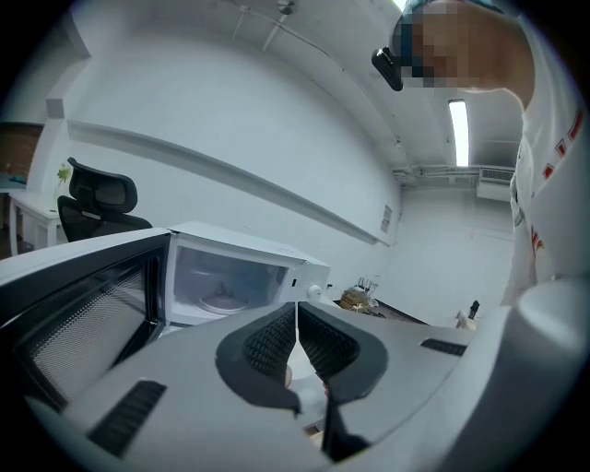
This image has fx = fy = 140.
Question: Determine whether point (285,262) or point (257,143) is closer to the camera.
A. point (257,143)
B. point (285,262)
Answer: B

Question: At what distance from the camera does point (228,167) appear?
A. 2022 mm
B. 1141 mm
C. 363 mm
D. 644 mm
Answer: B

Question: Which is farther from the spot the photo was taken from, point (332,258) or point (208,318)?
A. point (208,318)
B. point (332,258)
Answer: B

Question: Tell me the distance between point (257,143) and point (203,175).
A. 592 mm
B. 1226 mm
C. 286 mm
D. 2537 mm
Answer: A

Question: Quick one: depth of point (203,175)?
A. 1787 mm
B. 1093 mm
Answer: B

Question: Is point (347,257) out past 4900 mm from the camera?
A. Yes
B. No
Answer: B

Question: distance point (208,318) and point (285,262)
A. 2153 mm
B. 254 mm
C. 1056 mm
D. 517 mm
Answer: B

Question: how far away is point (332,258) from point (228,167)
A. 3812 mm
B. 1825 mm
Answer: B

